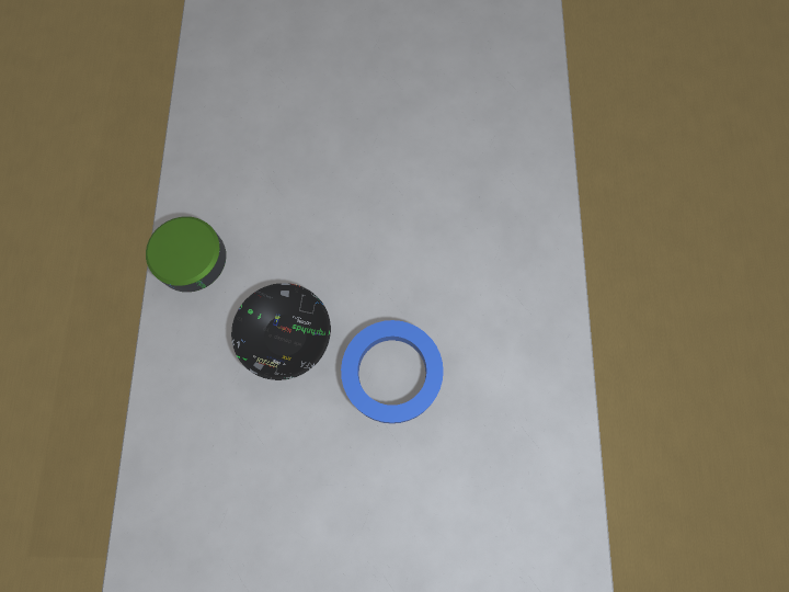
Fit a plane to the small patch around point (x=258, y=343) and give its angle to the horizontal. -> 33 degrees
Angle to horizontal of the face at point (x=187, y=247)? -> 0 degrees
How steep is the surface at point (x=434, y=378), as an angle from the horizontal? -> 0 degrees
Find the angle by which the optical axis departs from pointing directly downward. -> 16 degrees
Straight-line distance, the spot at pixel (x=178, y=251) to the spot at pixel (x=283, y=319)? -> 142 millimeters
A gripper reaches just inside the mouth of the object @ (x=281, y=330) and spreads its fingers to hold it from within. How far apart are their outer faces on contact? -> 106 millimeters
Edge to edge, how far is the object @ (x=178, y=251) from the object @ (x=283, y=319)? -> 53 millimeters
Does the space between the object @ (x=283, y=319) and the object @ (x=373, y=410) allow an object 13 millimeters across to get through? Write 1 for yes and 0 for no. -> 1
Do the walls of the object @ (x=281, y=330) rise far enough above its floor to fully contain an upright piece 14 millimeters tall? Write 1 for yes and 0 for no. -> 1
